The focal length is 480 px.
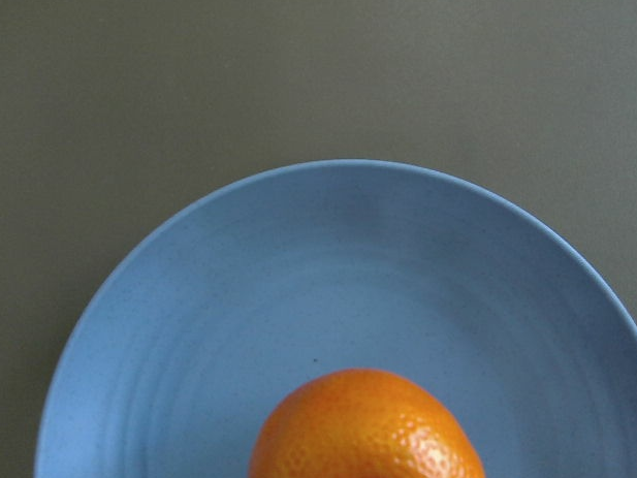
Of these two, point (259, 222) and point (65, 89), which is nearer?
point (259, 222)

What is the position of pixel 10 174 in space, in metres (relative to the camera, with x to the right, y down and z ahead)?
(-0.146, -0.030, 0.227)

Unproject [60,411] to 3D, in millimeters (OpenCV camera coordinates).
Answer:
(-93, 62, 173)

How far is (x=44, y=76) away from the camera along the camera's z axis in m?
0.233

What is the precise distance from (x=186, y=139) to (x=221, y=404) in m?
0.119

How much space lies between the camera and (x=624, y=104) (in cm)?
20.8

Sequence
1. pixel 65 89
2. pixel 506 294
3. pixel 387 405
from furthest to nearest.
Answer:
pixel 65 89 → pixel 506 294 → pixel 387 405

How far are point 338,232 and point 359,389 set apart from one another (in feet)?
0.263

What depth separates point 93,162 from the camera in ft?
0.736

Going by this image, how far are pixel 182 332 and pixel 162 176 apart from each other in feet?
0.245

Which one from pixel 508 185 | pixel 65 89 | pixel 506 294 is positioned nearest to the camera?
pixel 506 294

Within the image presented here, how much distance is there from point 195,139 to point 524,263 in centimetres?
15.2

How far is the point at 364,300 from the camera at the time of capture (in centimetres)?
19.8

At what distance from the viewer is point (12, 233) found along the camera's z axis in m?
0.223

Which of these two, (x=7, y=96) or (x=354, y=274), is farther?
(x=7, y=96)

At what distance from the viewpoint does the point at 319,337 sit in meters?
0.197

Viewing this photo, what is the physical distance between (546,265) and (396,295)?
2.27 inches

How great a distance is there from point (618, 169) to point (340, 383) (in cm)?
16.0

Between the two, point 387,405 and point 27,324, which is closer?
point 387,405

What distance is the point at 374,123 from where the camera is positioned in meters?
0.216

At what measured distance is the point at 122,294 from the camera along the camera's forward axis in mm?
180

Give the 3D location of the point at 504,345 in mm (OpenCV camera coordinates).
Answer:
(73, 42, 188)

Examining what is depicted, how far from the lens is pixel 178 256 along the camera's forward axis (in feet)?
0.605
